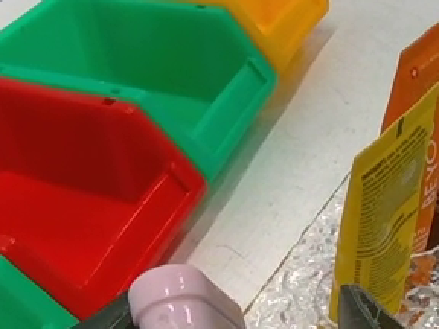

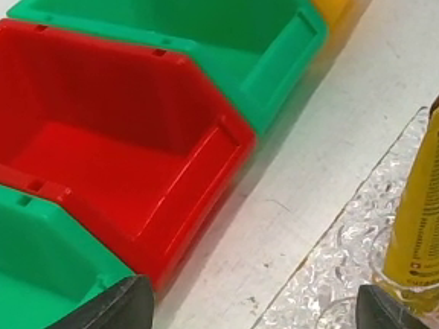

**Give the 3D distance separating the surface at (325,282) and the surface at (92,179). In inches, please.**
That's roughly 6.9 inches.

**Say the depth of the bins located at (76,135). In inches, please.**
It's 17.2 inches away.

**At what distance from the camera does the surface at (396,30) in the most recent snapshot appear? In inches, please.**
It's 18.8 inches away.

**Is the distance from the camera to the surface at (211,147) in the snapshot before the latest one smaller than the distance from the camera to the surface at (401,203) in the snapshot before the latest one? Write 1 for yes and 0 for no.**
0

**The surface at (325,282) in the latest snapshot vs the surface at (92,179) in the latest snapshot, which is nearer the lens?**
Going with the surface at (325,282) in the latest snapshot.

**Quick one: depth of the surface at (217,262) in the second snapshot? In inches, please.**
The surface at (217,262) in the second snapshot sits about 13.5 inches away.

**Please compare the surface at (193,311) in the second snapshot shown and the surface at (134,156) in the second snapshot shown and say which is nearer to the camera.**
The surface at (193,311) in the second snapshot shown is closer.

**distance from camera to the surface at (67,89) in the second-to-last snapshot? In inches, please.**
Roughly 14.8 inches from the viewpoint.

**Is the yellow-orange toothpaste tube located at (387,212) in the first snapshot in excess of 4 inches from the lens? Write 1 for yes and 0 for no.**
1

